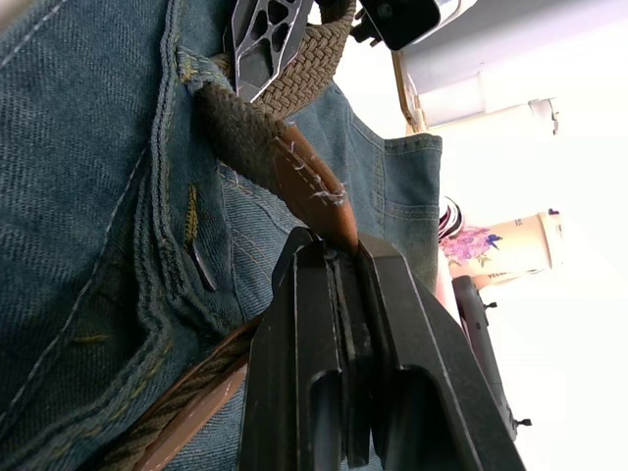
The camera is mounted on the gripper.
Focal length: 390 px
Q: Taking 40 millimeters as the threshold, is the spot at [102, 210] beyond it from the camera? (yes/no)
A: Yes
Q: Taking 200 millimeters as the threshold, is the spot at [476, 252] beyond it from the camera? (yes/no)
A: Yes
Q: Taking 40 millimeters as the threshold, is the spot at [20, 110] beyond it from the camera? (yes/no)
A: Yes
